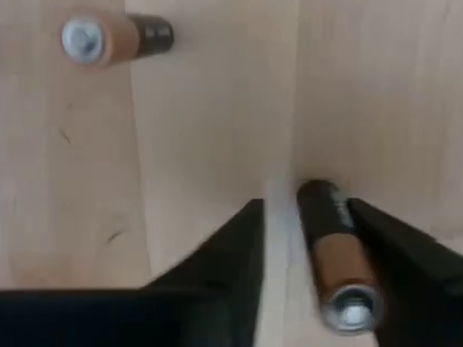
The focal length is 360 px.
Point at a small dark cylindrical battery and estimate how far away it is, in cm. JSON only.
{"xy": [351, 299], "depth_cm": 6.5}
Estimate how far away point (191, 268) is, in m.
0.065
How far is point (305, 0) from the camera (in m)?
0.093
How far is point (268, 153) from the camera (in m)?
0.107
